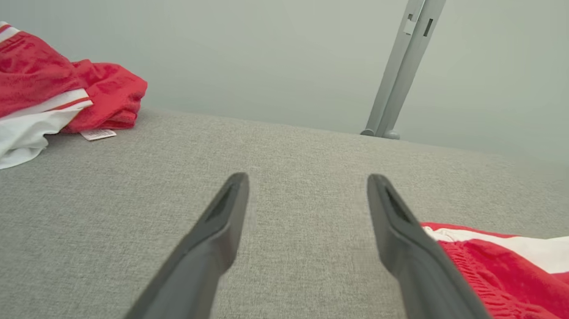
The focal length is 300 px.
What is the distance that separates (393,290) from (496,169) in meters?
0.295

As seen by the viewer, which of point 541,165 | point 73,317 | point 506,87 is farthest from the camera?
point 506,87

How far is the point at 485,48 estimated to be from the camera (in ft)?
2.053

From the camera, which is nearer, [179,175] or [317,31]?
[179,175]

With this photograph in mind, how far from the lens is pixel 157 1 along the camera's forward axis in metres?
0.575

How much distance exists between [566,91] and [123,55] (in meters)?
1.008

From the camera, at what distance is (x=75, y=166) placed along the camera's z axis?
10.50 inches

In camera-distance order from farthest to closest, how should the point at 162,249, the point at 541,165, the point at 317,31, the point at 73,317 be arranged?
1. the point at 317,31
2. the point at 541,165
3. the point at 162,249
4. the point at 73,317

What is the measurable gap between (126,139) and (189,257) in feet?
0.933

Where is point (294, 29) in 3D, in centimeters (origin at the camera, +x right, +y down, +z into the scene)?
(2.2, -26.1, 60.2)

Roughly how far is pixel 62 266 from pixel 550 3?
874mm

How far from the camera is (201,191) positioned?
0.260 meters

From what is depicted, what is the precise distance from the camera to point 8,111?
25.0 cm

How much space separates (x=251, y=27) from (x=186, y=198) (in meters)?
0.458

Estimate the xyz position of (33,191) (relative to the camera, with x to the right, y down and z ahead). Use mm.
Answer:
(-197, 26, 236)

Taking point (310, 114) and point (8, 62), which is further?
point (310, 114)

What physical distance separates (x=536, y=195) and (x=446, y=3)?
428 mm

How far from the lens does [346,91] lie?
67.5cm

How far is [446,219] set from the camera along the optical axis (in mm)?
275

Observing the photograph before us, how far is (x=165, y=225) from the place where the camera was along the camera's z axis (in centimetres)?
22.4

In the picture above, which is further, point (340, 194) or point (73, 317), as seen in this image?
point (340, 194)

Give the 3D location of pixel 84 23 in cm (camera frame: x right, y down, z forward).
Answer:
(-39.1, -26.8, 59.4)

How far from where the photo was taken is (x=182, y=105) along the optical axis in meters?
0.691
